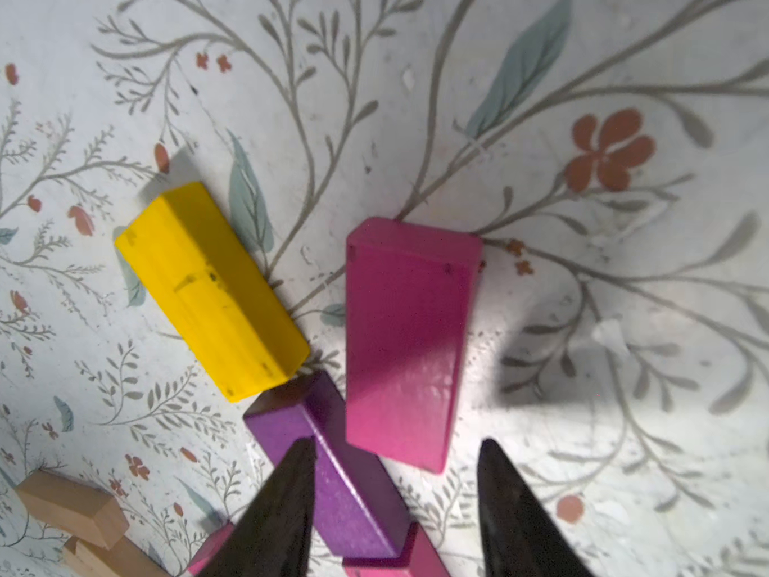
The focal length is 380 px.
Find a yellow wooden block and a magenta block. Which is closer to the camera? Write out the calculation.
Yellow wooden block: at (181, 248), depth: about 10.3 cm
Magenta block: at (413, 267), depth: about 8.0 cm
Depths: 8.0 < 10.3
Closer: magenta block
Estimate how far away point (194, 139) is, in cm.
10.7
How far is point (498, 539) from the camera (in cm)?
7.9
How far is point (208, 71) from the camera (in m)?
0.097
